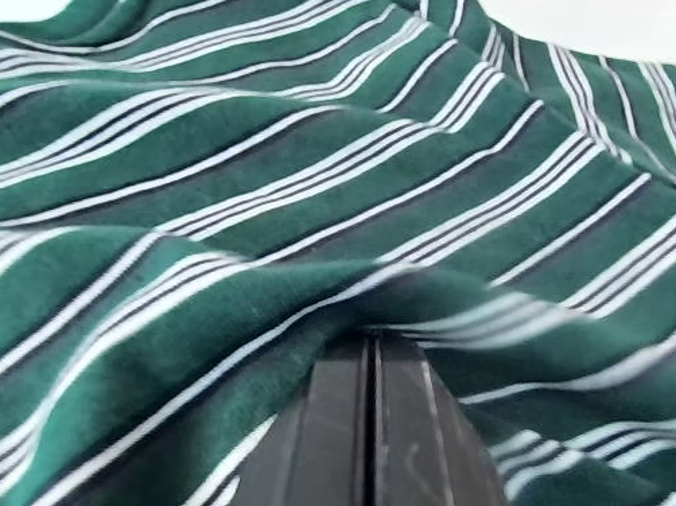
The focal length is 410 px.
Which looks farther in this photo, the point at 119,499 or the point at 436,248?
the point at 436,248

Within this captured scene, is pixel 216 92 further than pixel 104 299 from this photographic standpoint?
Yes

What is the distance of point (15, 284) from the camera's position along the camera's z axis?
3.52 inches

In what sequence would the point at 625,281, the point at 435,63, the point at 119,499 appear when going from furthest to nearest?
the point at 435,63, the point at 625,281, the point at 119,499

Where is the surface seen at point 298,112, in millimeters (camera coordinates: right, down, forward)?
(-11, -40, 123)

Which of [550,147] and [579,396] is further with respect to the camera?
[550,147]

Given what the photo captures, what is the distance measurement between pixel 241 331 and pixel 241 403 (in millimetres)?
14

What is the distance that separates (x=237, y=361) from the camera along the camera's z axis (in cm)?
7.9

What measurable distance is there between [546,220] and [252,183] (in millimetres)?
83

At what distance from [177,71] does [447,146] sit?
3.62 inches

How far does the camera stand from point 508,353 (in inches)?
3.22

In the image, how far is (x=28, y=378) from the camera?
8.4cm

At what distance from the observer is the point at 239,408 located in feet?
0.252

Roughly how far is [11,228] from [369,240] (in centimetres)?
8.7

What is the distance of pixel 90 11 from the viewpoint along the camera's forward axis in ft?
0.519

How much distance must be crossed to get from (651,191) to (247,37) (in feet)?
0.467

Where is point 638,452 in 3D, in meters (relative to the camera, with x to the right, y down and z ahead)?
(0.068, 0.045, 0.084)

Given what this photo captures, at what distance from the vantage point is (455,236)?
0.111 meters

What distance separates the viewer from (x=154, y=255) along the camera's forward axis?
91mm

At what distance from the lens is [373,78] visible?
0.478 ft

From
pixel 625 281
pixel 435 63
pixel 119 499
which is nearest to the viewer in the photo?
pixel 119 499

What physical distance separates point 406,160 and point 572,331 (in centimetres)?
6.5

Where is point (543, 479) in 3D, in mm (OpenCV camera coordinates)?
(41, 45, 75)
